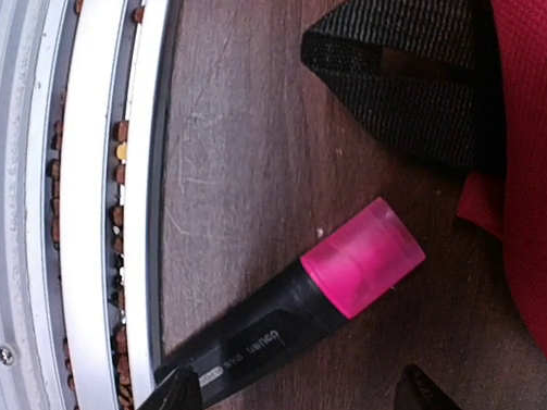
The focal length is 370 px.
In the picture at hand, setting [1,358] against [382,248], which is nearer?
[382,248]

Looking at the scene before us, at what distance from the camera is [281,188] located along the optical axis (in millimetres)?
125

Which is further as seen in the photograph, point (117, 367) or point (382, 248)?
point (117, 367)

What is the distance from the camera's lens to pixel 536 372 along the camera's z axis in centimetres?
12.5

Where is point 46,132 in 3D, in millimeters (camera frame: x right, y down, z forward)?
(-92, -28, 128)

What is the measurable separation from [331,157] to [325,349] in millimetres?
70

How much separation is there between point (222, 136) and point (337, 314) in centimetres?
7.0

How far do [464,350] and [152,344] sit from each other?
12.4cm

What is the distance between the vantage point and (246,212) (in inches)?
4.97

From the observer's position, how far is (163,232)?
129mm

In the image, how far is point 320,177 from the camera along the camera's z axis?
0.124 metres

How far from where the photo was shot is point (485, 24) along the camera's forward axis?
0.237 feet

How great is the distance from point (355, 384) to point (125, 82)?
14.4 centimetres

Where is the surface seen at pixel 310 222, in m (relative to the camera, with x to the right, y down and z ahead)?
(0.013, 0.006, 0.125)

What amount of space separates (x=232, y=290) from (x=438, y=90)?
0.094 metres

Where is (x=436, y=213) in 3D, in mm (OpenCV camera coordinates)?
(58, 3, 122)

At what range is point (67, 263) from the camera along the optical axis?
13.1 cm

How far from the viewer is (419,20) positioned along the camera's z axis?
0.079m

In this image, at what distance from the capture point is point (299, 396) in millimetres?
132
